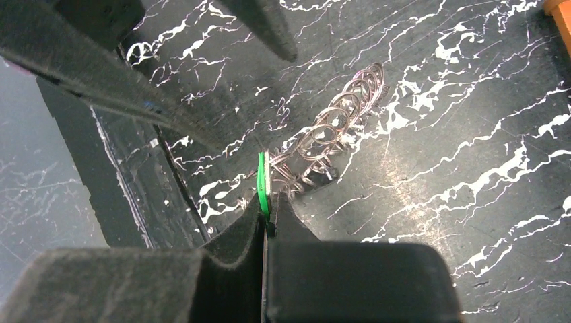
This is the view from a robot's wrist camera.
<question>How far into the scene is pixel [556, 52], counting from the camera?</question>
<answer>Roughly 27.4 cm</answer>
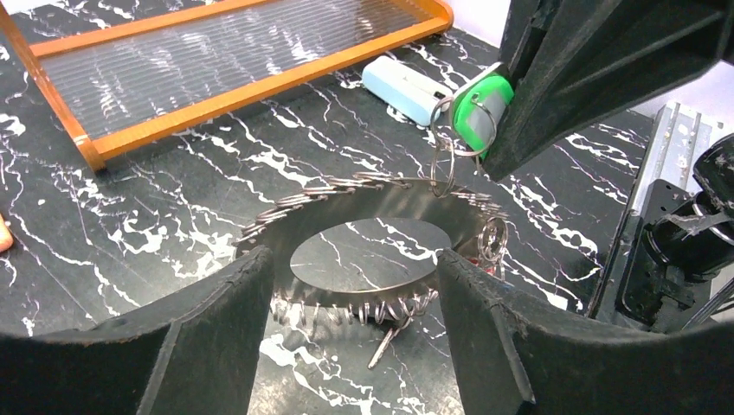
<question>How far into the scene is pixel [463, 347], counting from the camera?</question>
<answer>Roughly 11.3 cm</answer>
